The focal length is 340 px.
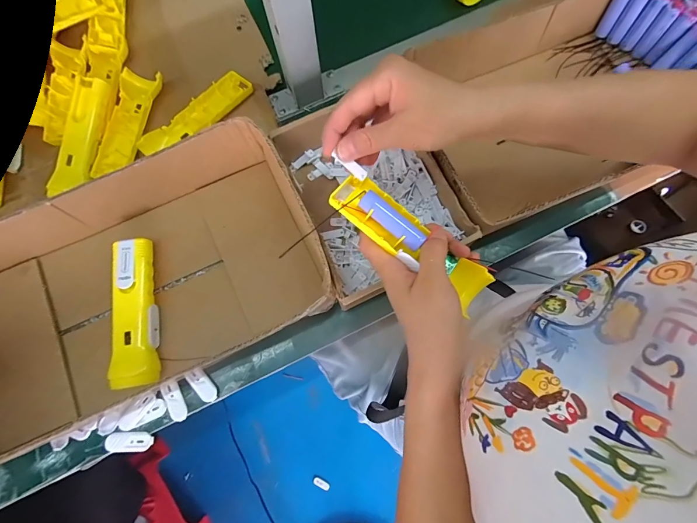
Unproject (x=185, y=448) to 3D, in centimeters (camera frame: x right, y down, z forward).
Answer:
(-51.0, 58.5, 105.1)

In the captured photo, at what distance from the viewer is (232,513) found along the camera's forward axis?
3.477ft

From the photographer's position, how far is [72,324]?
395 millimetres

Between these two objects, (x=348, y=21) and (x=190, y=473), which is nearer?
(x=348, y=21)

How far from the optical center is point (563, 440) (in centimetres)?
17.5

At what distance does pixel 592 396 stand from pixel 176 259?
420 millimetres

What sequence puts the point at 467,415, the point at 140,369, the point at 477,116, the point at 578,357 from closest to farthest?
the point at 578,357 → the point at 467,415 → the point at 477,116 → the point at 140,369

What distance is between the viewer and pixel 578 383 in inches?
7.70

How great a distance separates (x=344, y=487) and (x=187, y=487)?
0.486 meters

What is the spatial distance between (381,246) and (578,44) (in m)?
0.451

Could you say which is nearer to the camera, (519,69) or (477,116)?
(477,116)

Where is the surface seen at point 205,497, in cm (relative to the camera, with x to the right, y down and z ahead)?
(-44.8, 73.9, 105.0)

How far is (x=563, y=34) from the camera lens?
0.461m

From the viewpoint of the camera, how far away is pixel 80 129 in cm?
42.2

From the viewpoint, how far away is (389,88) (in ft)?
0.848

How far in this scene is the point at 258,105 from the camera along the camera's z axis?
1.513 ft

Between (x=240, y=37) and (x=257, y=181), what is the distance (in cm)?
24.2

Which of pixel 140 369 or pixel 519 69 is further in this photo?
pixel 519 69

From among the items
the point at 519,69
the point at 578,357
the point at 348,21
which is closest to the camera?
the point at 578,357

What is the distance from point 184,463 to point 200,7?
1.187 metres

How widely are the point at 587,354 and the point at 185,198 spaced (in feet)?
1.401

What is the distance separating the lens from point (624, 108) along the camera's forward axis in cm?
27.3

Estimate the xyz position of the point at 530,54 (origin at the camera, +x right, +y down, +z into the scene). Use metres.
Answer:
(0.252, -0.287, 0.466)
